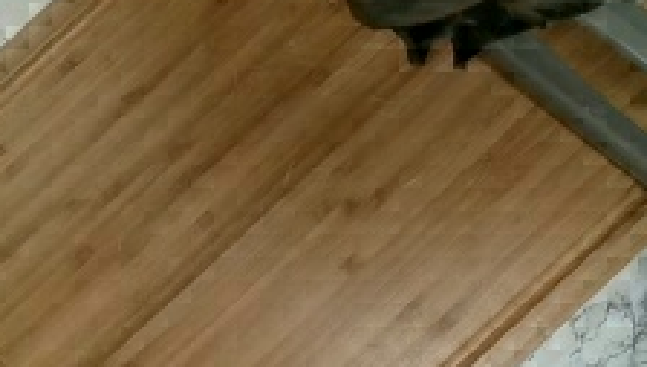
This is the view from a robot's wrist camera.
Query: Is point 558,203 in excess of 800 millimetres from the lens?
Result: No.
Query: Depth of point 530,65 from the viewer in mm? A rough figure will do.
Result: 430 millimetres.
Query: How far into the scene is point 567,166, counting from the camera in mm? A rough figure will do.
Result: 439 millimetres.
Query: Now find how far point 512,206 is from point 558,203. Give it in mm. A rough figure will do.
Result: 22 millimetres.
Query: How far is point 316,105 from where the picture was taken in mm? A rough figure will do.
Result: 452 millimetres.
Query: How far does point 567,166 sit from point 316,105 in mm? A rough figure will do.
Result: 126 millimetres.
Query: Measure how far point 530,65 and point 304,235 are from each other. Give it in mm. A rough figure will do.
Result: 136 millimetres.
